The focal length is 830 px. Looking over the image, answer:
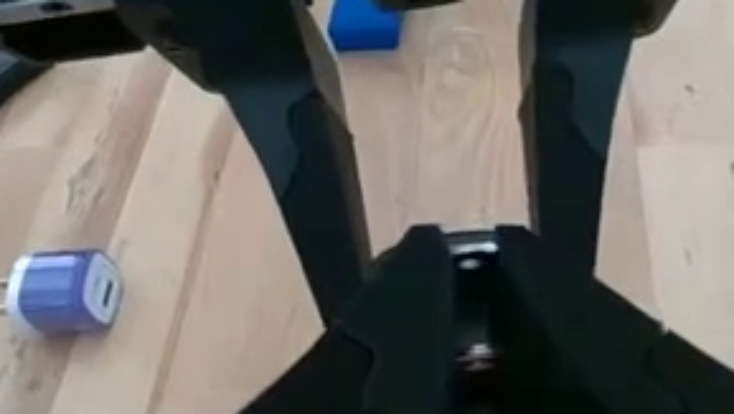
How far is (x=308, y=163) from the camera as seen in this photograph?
0.455 feet

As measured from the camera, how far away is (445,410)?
6.4 centimetres

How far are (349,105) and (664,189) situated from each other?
152 mm

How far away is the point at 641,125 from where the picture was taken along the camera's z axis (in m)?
0.347

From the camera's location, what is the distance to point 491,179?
35.1 centimetres

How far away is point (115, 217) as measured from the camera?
39.1cm

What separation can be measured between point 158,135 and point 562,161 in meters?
0.317

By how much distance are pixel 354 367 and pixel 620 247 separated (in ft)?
0.873

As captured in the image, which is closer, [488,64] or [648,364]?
[648,364]

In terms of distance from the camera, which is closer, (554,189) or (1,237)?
(554,189)

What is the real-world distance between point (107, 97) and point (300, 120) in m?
0.336

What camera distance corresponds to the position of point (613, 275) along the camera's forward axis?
1.018 ft

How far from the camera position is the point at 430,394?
2.53 inches

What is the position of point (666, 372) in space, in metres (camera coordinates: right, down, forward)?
(0.024, 0.013, 0.067)

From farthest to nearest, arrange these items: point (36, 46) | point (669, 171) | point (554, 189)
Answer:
1. point (669, 171)
2. point (36, 46)
3. point (554, 189)

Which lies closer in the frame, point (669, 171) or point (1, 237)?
point (669, 171)

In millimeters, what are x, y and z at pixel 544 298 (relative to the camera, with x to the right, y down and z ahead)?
(18, 9, 82)

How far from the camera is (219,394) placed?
323 millimetres

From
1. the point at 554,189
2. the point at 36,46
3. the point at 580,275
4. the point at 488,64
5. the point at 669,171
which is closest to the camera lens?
the point at 580,275

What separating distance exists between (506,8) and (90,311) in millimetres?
243

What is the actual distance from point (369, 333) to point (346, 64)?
351mm

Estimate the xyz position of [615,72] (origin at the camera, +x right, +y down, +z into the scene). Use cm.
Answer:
(4.1, -2.2, 13.3)

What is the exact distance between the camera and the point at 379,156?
0.373 m
